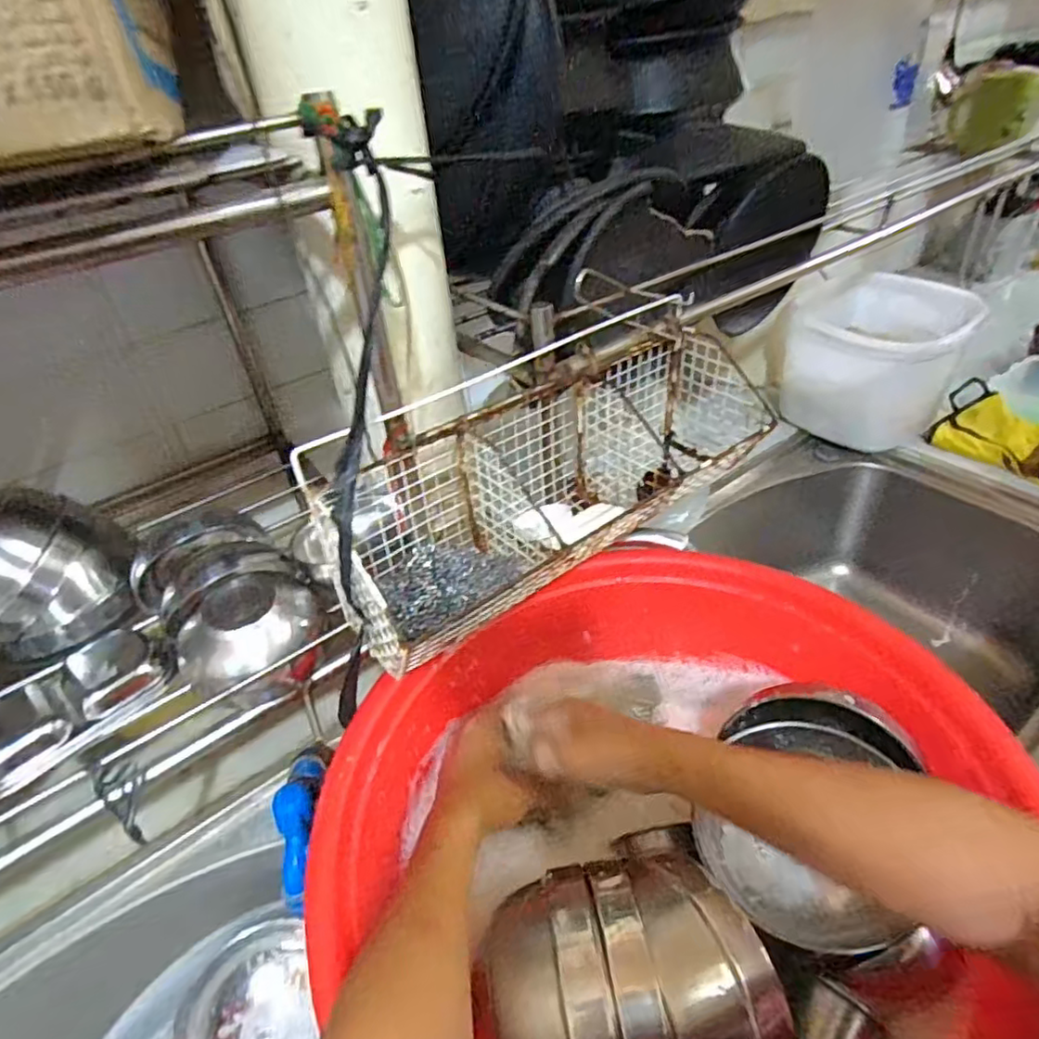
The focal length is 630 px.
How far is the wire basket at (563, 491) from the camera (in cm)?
48.7
